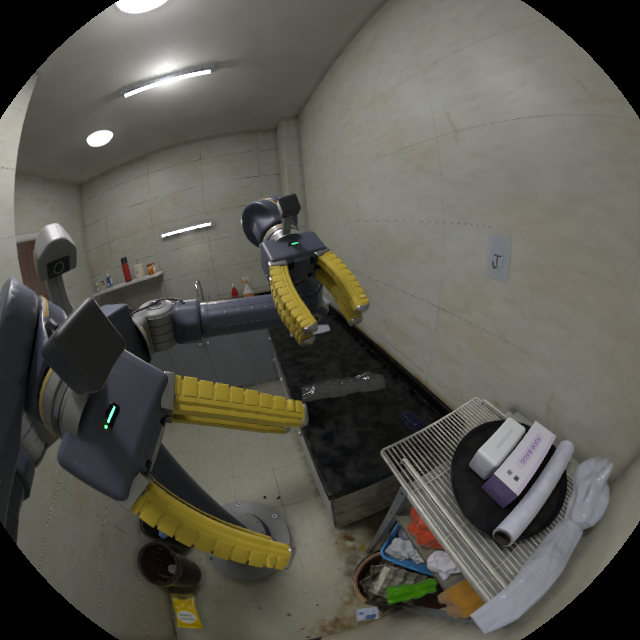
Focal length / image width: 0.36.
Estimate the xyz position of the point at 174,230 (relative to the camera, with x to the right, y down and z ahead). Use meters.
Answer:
(-1.471, -0.905, 1.855)

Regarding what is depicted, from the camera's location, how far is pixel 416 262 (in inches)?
31.71

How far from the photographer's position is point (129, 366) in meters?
0.10

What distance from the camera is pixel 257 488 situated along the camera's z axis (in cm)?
117.8

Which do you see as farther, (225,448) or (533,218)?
(225,448)

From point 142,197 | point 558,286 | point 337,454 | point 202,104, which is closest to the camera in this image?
point 558,286

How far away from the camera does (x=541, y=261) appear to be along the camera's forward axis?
340mm

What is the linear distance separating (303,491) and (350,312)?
1401mm

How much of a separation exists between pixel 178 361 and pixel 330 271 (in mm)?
2117

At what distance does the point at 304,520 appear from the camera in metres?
0.97

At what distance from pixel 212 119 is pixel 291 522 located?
303.6 cm

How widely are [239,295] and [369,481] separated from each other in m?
2.21

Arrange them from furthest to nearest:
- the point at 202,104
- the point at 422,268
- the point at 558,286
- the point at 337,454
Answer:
the point at 202,104 → the point at 422,268 → the point at 337,454 → the point at 558,286

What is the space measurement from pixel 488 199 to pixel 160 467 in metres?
1.15

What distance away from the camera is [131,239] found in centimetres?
172.0

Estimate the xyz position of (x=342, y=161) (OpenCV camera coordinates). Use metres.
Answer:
(0.133, -0.936, 1.116)

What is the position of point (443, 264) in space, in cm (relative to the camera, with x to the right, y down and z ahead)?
(41.6, -18.7, 67.4)

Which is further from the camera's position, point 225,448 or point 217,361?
point 217,361

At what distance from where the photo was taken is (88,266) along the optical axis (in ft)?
5.15

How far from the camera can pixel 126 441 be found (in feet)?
0.26

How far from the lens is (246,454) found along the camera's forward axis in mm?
1441

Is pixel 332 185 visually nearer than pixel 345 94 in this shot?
No

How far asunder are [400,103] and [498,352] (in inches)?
37.51
